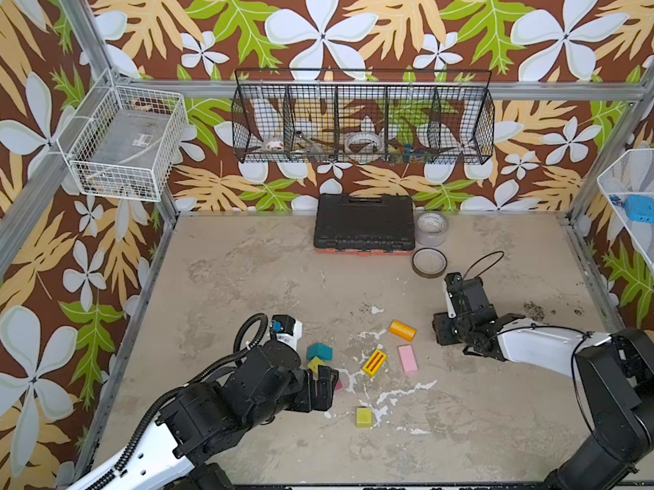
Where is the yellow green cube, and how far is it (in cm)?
(364, 418), 83.5 cm
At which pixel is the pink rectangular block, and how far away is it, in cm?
(409, 364), 93.5 cm
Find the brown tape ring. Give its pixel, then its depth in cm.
(428, 261), 111.4 cm
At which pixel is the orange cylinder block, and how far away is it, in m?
(403, 330), 0.980 m
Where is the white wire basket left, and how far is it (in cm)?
(124, 141), 87.4 cm
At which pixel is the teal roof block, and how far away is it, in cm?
(325, 352), 95.4 cm
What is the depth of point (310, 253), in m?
1.14
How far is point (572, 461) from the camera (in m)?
0.62
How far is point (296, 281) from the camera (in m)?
1.08
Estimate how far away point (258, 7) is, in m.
0.83
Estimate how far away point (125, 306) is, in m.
1.03
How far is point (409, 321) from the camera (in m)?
0.99
